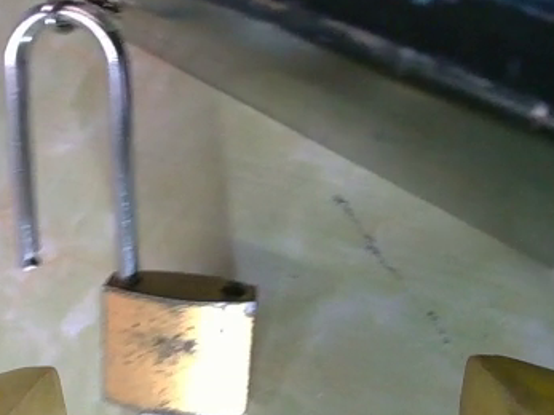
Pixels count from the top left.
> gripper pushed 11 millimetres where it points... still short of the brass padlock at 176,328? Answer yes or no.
yes
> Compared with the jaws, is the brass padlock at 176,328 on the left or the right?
left
